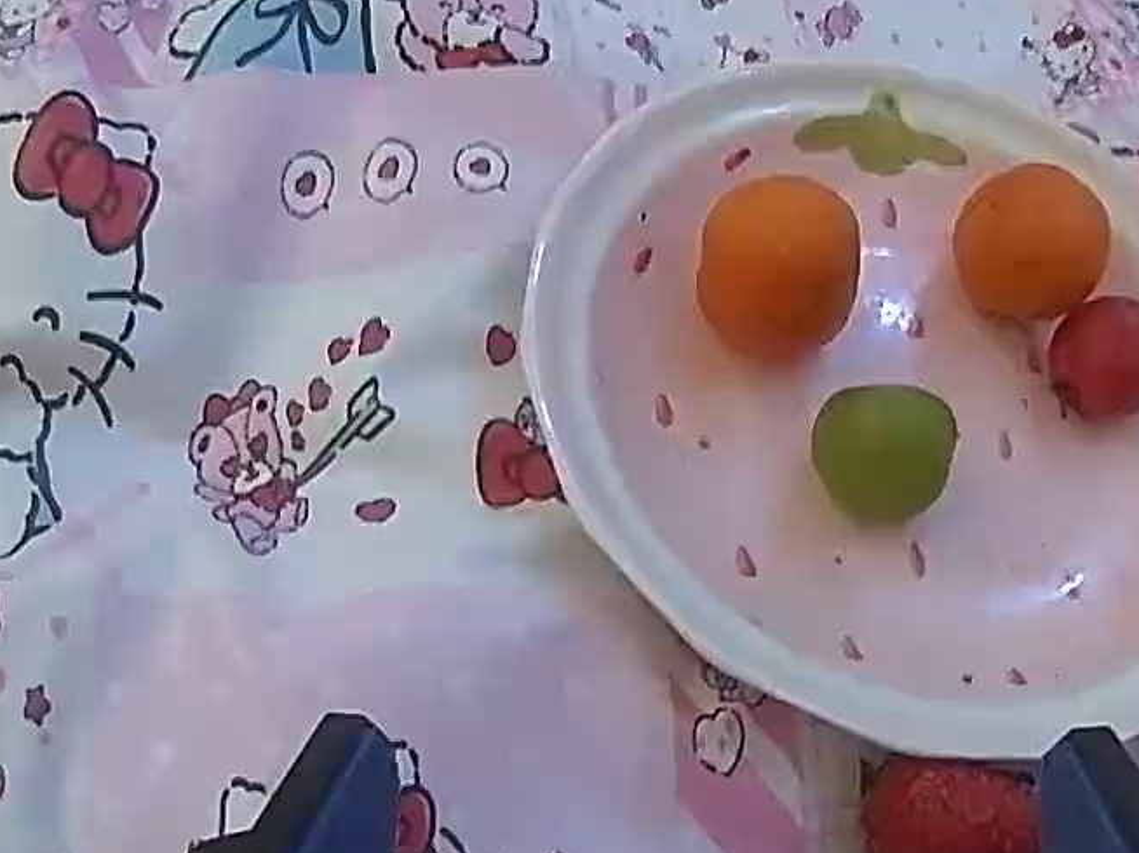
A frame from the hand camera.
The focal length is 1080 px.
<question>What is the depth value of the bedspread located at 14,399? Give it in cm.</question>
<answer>20.8 cm.</answer>
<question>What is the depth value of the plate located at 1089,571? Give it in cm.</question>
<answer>25.2 cm.</answer>
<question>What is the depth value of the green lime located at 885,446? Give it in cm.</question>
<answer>23.2 cm.</answer>
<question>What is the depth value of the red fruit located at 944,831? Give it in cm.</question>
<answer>18.8 cm.</answer>
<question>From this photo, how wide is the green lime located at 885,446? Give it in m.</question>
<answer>0.031 m.</answer>
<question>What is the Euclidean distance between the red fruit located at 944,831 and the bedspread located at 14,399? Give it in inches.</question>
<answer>8.7 in.</answer>
